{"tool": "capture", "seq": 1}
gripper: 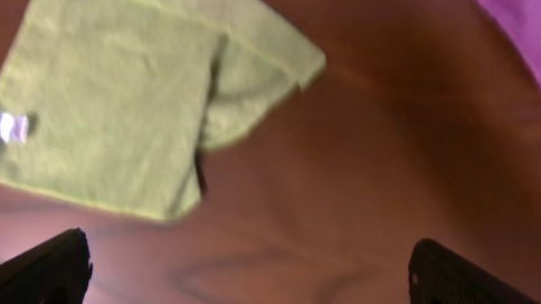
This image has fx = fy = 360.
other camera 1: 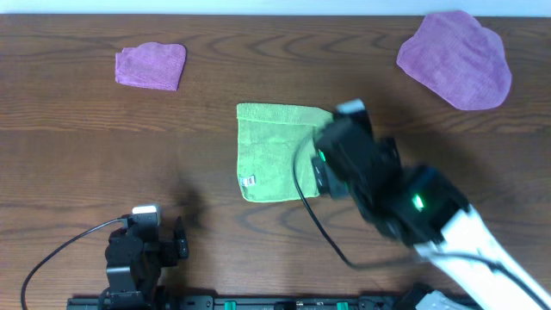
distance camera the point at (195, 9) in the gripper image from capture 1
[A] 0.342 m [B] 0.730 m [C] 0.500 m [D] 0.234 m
[A]
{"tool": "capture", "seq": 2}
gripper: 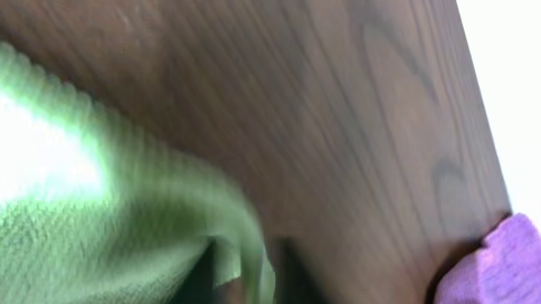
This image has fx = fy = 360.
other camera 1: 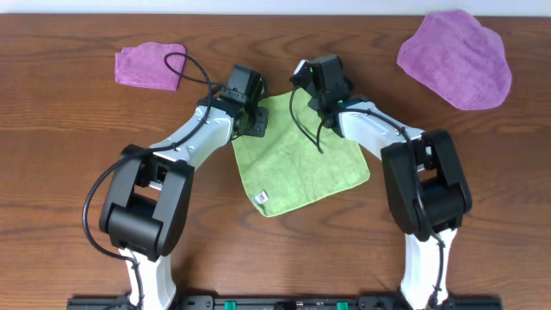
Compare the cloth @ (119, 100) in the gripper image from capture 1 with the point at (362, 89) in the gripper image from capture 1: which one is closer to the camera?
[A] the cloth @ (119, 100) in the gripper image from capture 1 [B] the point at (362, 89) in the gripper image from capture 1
[A]
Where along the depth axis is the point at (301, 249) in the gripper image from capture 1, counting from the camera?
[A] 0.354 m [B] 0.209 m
[A]
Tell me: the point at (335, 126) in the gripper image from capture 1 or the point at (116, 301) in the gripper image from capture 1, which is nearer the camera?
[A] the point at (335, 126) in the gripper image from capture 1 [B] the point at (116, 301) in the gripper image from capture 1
[B]
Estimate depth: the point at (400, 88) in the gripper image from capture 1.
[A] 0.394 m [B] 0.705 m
[A]
